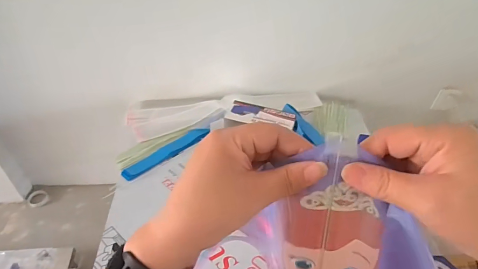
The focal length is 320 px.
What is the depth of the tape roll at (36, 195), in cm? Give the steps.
Opposite edges: (26, 199), (50, 199)
Real size ≈ 10.7 cm
Apparent size = 50 - 26 = 24 px
Distance = focal length * real size / apparent size = 320 * 10.7 / 24 = 142.7 cm
